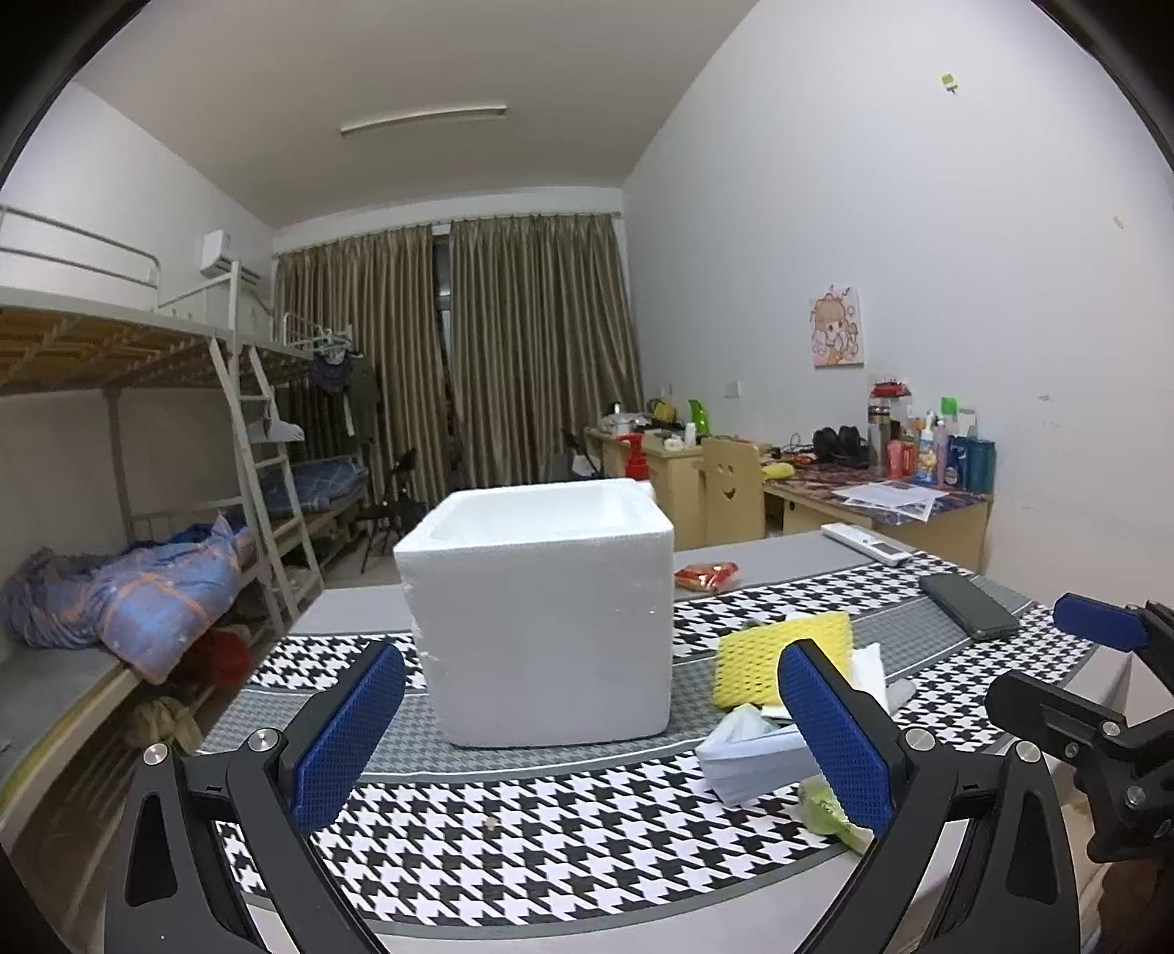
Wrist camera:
Input: If the camera's view of one object were obstructed by the other after lining them up, which would be getting obstructed, the yellow sponge @ (748,657) or the red snack packet @ (703,577)?
Output: the red snack packet
Input: If you moved straight from the lens to each object at the same pace, which trip, to the yellow sponge @ (748,657) or the red snack packet @ (703,577), would be slower?
Output: the red snack packet
